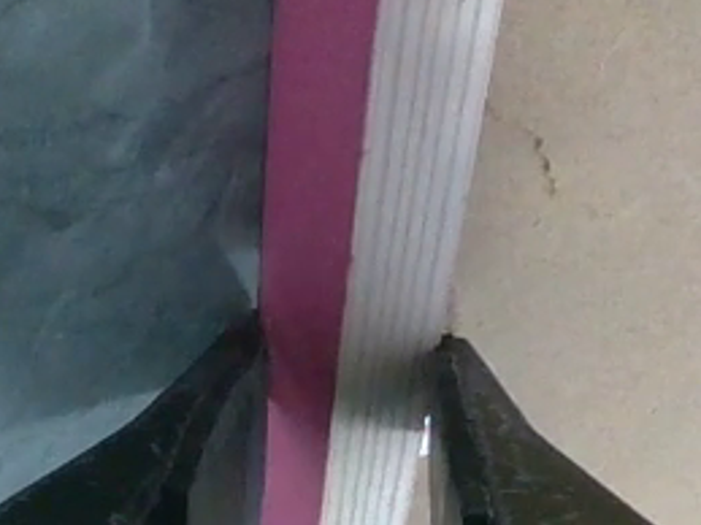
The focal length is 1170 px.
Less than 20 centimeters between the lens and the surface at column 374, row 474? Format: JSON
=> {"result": true}
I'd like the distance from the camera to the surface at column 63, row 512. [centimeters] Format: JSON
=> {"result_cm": 8.8}
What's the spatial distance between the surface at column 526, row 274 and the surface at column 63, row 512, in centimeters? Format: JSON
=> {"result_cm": 9.1}
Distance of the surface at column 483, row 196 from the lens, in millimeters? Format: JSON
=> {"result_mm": 150}
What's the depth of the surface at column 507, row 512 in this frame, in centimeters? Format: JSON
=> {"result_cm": 8.8}
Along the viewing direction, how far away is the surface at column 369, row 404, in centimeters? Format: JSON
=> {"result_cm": 14.7}
